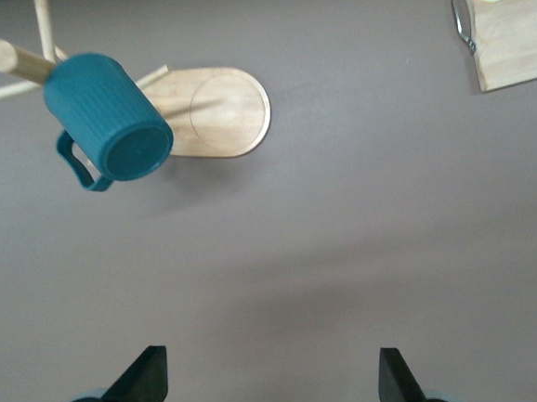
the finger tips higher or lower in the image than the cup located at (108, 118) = lower
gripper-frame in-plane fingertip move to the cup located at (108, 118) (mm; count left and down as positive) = +154, -136
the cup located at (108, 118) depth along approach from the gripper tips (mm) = 157
